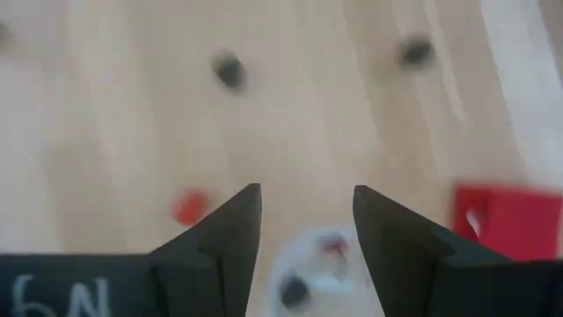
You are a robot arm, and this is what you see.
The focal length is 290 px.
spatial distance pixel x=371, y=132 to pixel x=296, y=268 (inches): 5.5
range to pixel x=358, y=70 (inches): 10.5
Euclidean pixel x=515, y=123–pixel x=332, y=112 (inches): 7.6
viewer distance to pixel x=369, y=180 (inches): 10.3
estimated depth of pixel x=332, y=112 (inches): 10.3
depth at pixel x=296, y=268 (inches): 9.7
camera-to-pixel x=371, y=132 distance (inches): 10.4
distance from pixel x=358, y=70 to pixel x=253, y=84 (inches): 3.9
